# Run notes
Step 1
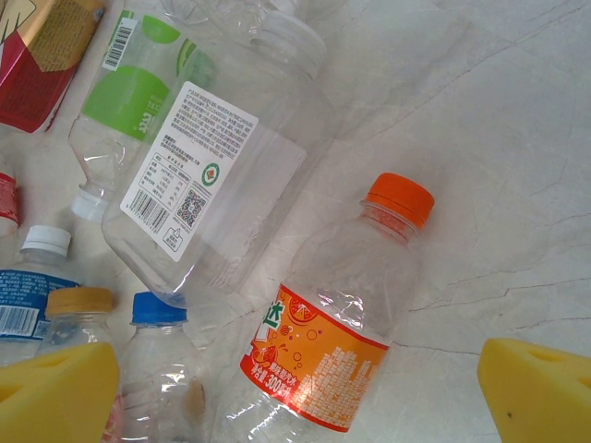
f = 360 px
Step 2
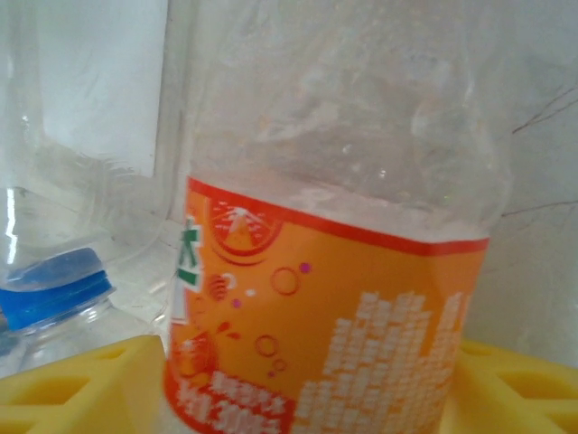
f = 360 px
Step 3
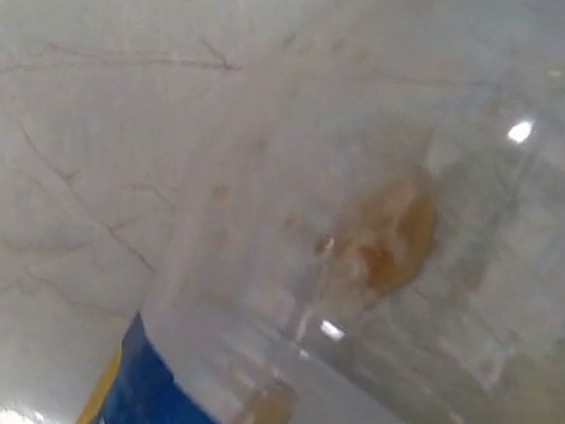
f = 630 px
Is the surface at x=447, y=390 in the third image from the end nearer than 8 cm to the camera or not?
No.
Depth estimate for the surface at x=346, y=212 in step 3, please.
11.8 cm.
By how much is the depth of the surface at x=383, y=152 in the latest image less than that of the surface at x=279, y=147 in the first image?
6.8 cm.
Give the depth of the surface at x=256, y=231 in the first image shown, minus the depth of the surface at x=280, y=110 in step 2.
11.8 cm.
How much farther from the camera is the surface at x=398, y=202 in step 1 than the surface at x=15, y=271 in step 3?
3.7 cm.
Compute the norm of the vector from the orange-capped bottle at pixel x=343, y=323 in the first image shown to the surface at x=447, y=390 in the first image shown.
6.9 cm.
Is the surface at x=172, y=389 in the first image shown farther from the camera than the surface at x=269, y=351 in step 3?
Yes.
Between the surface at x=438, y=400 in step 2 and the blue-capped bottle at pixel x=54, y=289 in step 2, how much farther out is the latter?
4.6 cm.
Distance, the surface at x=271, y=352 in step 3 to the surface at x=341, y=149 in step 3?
5.9 cm.
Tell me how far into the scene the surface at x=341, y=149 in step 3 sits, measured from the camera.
12.0 cm.
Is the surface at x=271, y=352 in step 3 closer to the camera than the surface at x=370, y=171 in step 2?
Yes.
